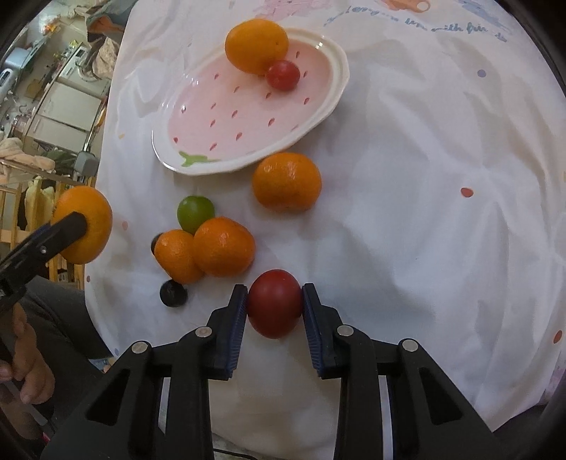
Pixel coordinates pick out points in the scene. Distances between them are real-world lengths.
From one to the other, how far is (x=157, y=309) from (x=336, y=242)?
16.3cm

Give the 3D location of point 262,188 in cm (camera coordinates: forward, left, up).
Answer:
(13.0, 0.8, 2.8)

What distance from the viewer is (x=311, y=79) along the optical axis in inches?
6.21

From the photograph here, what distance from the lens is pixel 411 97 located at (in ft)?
0.367

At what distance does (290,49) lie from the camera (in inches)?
6.48

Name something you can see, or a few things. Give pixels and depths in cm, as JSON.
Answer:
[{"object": "green fruit", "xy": [195, 212], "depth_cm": 15.9}, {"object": "dark round fruit", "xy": [173, 293], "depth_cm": 15.7}, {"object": "small red tomato", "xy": [283, 75], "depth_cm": 15.1}]

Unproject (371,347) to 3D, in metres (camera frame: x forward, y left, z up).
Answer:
(0.066, -0.035, -0.041)

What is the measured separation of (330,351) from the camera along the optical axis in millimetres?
70

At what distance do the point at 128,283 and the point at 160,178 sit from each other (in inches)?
4.53

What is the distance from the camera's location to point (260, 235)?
0.155 m

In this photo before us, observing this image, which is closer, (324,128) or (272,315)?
(272,315)

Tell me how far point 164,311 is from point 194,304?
3.6 centimetres

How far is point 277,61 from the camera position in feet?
0.514

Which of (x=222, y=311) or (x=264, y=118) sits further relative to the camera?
(x=264, y=118)

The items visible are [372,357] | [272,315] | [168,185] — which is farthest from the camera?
[168,185]

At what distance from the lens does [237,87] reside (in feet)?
0.621

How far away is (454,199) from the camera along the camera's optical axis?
10.4cm

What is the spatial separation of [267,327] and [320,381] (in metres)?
0.053
